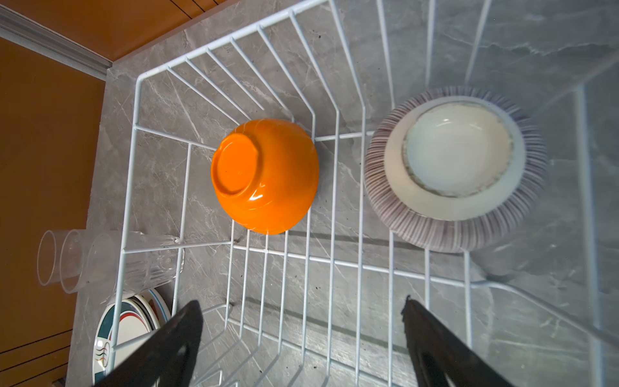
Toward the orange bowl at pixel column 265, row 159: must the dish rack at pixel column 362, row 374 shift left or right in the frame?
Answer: left
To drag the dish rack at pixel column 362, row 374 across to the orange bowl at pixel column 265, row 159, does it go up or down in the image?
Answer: up
